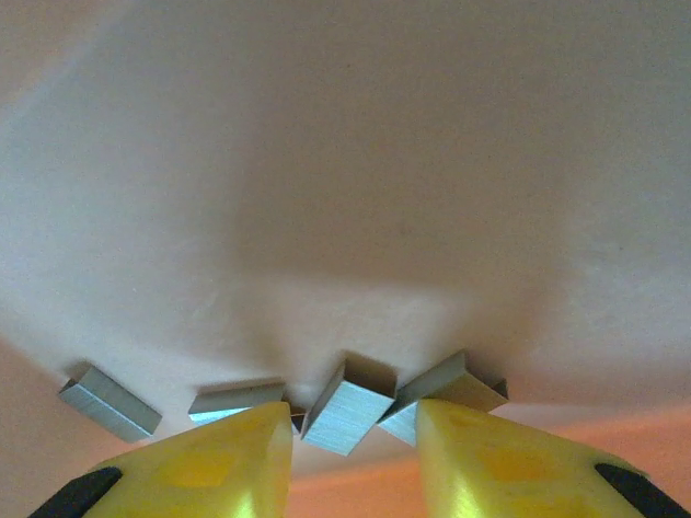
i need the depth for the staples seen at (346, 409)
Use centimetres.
9.8 cm
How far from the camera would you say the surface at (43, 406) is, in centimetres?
12.3 cm
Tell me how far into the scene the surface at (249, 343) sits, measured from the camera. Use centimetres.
9.4 cm
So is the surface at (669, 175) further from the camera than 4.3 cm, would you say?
yes
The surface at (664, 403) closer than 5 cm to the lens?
no
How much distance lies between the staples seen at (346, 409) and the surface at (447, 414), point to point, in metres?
0.027 m
